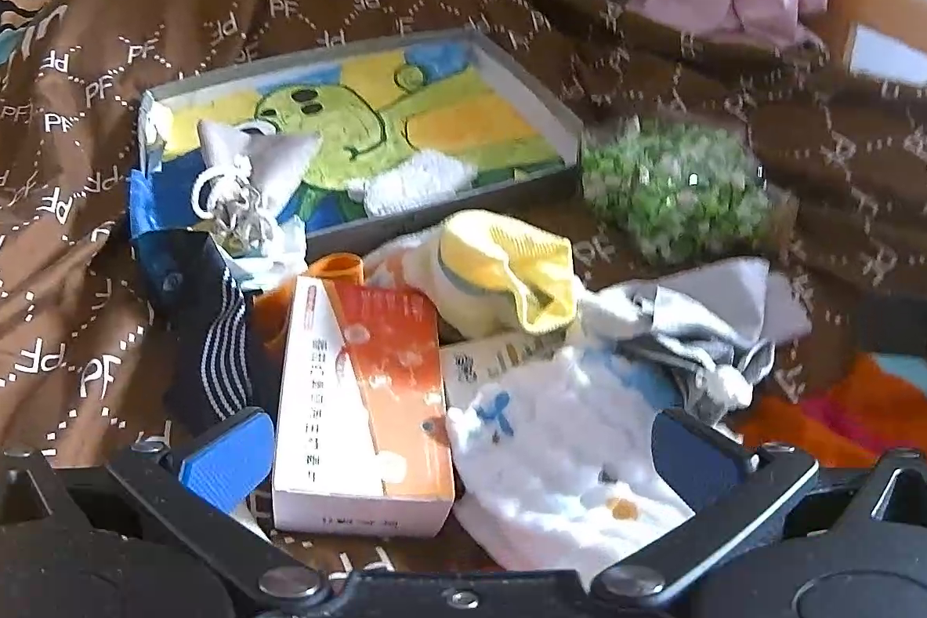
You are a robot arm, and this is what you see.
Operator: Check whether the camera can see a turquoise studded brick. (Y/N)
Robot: N
Operator: Give a pixel on a grey sock, and its distance along the optical axis in cm.
Robot: 684,318, 26.7 cm
Operator: Point to a yellow sock, then give the depth in cm.
Robot: 502,273, 28.0 cm
